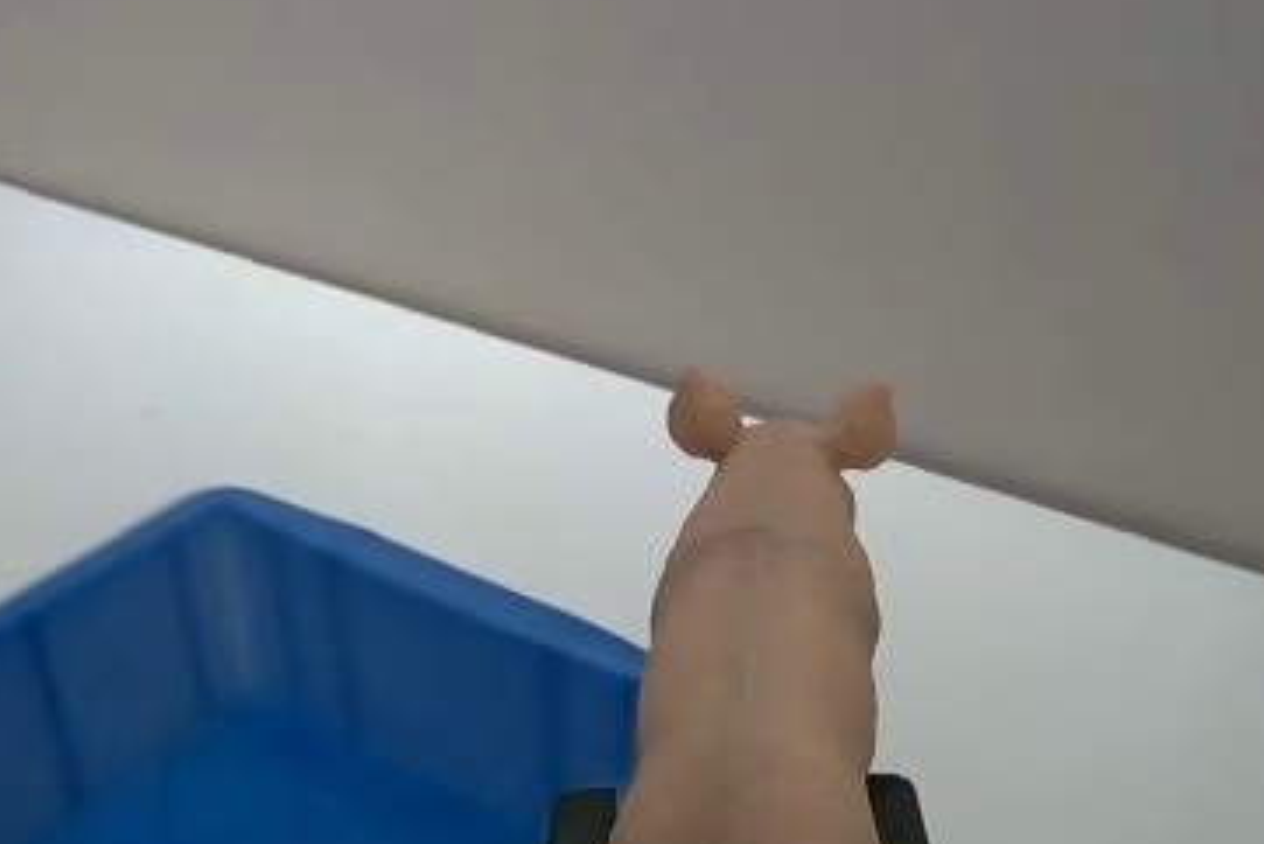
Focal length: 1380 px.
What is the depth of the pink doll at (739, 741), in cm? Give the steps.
True span ≈ 2.6 cm
Edge pixels: (639, 734), (873, 752)
Apparent span = sqrt((873 - 639)^2 + (752 - 734)^2) = 235 px
Distance from the camera = focal length * true span / apparent span = 1380 * 2.6 / 235 = 15.3 cm
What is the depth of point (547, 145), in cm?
59.8
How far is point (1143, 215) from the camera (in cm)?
48.5
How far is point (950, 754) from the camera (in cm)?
42.2
